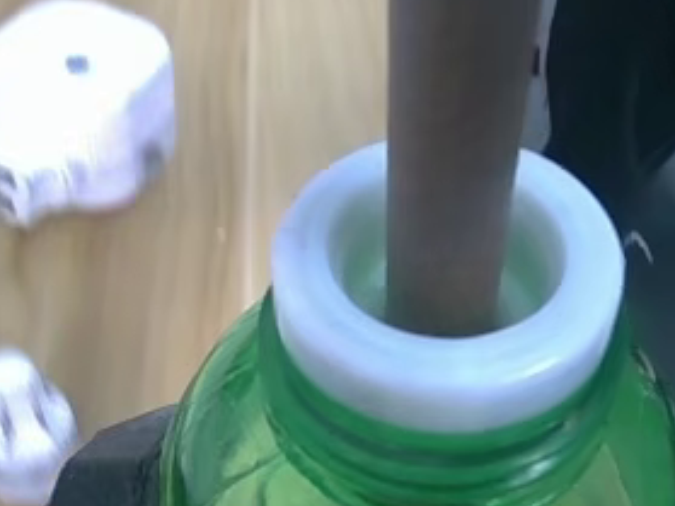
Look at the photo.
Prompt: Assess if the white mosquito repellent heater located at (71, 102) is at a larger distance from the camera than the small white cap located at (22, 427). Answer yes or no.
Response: yes

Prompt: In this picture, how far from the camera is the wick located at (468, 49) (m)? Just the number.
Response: 0.055

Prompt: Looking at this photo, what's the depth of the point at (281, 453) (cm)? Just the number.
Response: 6.7

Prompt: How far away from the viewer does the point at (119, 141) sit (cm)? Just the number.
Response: 31.1

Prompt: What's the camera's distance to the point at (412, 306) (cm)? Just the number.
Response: 6.5

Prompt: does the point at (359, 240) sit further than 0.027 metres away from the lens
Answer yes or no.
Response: yes

